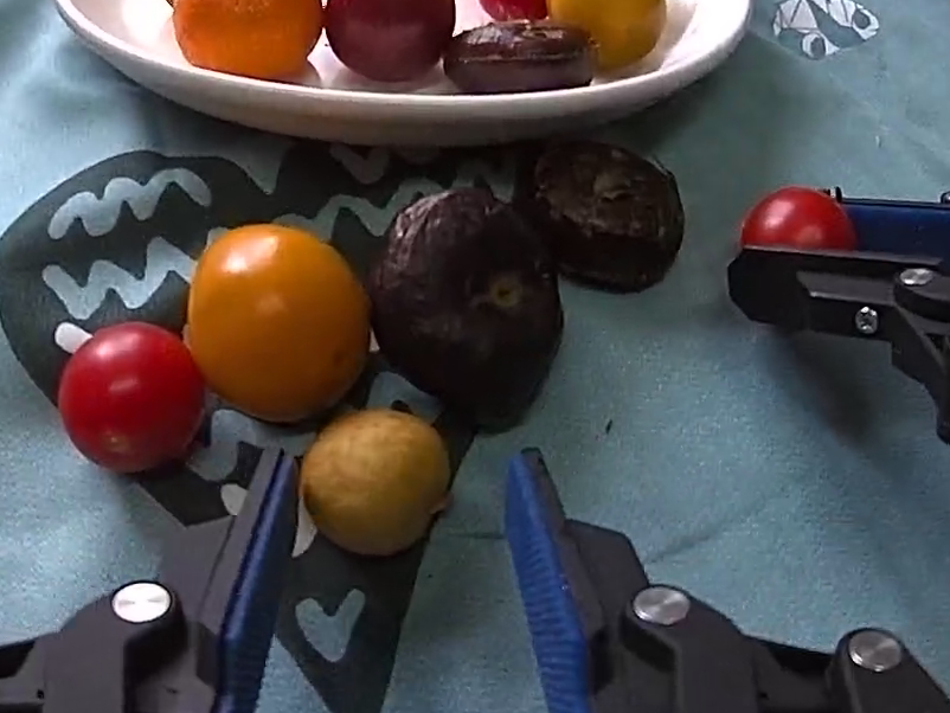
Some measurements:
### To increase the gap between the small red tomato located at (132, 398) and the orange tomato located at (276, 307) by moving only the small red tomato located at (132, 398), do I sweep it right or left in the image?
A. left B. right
A

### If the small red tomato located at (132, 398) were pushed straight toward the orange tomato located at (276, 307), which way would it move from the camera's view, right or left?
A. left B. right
B

